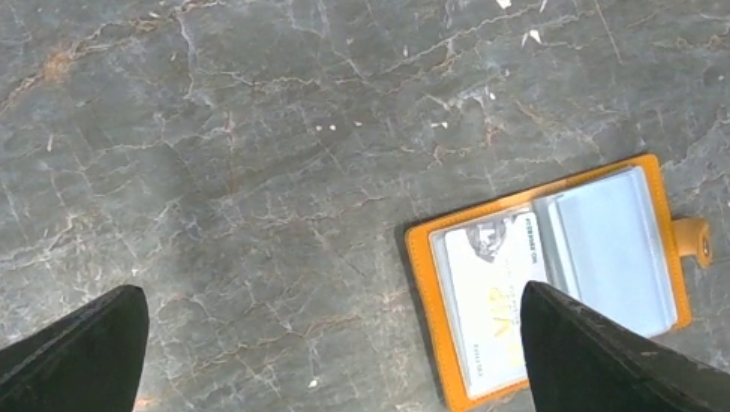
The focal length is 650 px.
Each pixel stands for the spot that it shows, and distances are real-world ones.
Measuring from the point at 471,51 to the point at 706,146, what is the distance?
0.515ft

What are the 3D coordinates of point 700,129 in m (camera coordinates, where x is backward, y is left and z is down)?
(-0.388, -0.197, -0.045)

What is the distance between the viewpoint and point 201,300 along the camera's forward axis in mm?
318

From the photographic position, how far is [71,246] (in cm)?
30.2

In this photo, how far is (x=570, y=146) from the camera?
1.204ft

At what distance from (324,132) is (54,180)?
0.434 feet

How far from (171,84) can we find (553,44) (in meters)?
0.207

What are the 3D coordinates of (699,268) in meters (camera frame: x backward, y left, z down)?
(-0.391, -0.198, 0.038)

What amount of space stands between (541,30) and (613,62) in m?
0.048

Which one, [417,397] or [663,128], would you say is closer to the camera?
[417,397]

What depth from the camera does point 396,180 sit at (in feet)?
1.122

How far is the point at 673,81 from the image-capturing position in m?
0.383

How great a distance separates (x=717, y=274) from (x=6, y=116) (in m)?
0.399

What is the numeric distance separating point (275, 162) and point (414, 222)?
0.080 meters

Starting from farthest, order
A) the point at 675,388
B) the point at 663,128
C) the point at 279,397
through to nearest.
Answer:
the point at 663,128 > the point at 279,397 > the point at 675,388

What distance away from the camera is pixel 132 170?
1.013 ft

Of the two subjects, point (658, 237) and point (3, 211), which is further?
point (658, 237)

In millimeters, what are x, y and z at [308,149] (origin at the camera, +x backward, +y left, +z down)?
(-330, 29, -29)

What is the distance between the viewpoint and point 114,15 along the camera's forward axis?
305 millimetres

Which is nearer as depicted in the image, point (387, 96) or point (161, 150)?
point (161, 150)

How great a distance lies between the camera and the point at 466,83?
0.351m

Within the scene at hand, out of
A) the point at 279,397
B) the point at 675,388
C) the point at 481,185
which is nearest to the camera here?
the point at 675,388

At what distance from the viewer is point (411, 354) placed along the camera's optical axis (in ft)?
1.136
